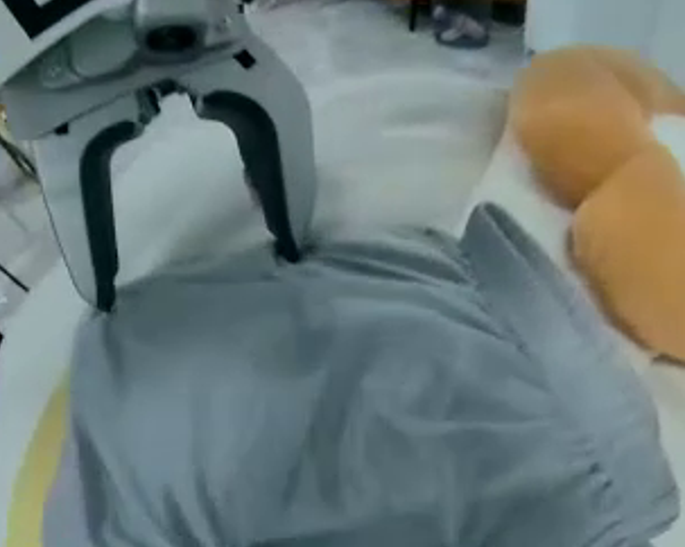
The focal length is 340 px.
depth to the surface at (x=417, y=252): 160 mm.
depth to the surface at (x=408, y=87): 324 mm.
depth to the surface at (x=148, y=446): 114 mm.
